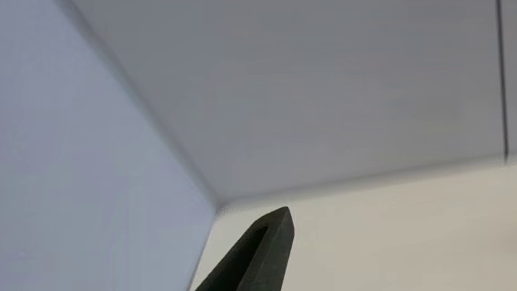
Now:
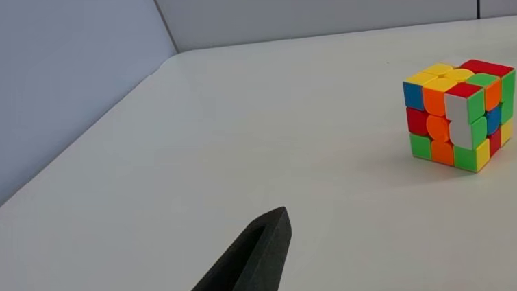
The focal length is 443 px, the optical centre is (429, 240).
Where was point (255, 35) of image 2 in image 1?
[293, 192]
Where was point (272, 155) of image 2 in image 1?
out of view
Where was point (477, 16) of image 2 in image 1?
[505, 153]
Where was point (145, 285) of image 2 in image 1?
out of view
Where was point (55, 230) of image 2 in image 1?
out of view
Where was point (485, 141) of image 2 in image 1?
out of view
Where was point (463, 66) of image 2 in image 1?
out of view
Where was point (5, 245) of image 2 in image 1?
out of view
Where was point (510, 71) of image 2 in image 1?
out of view
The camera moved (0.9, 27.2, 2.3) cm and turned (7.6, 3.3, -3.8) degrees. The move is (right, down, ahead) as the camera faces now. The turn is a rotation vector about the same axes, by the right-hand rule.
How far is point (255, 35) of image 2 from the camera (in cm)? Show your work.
In image 1: (293, 192)
Lens distortion: small
Without the rotation = (293, 192) rotated by (-7.6, -3.3, 3.8) degrees = (267, 241)
Shift in y = 241 - 35 = 206 px
Pixels from centre = 241 - 240 = 1 px
Depth = (focal length * move down - pixels from centre * move ahead) / shift = (443 * 27.2 - 1 * 2.3) / 206 = (12049.6 - 2.3) / 206 = 12047.3 / 206 = 58.5 cm
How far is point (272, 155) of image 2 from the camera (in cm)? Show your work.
In image 1: out of view, so can't triangulate
Depth: about 35.6 cm
